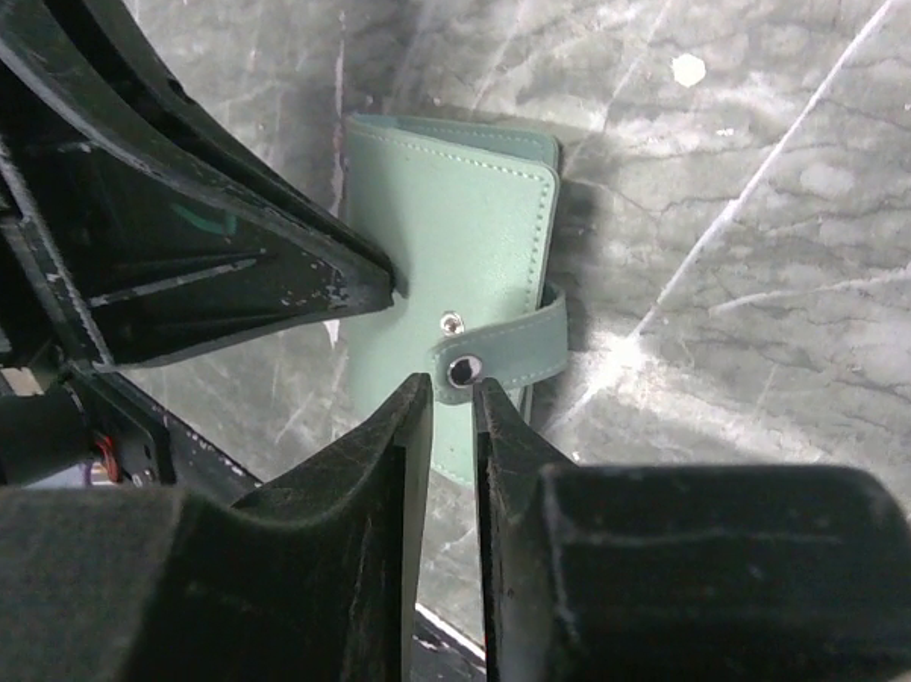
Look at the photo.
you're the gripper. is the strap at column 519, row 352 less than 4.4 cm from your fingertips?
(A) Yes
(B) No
(A) Yes
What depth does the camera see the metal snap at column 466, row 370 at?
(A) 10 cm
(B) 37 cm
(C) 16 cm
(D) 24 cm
(C) 16 cm
